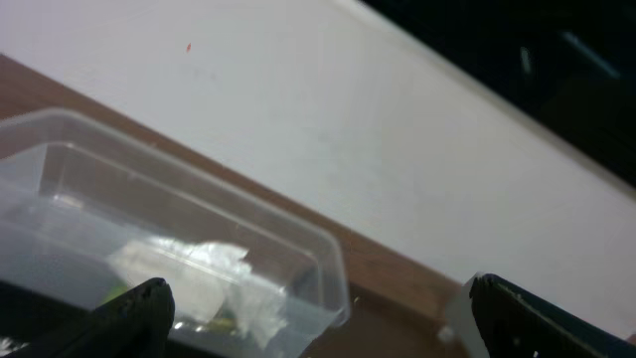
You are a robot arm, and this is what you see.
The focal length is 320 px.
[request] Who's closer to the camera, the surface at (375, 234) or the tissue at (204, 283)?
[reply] The tissue at (204, 283)
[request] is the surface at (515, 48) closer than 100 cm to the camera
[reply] Yes
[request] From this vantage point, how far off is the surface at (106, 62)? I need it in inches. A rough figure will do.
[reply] 22 in
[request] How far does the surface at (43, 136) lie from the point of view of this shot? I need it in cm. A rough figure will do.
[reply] 29 cm
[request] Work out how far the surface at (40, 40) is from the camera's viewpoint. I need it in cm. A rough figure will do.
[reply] 53 cm
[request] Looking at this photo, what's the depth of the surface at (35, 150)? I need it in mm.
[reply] 288 mm
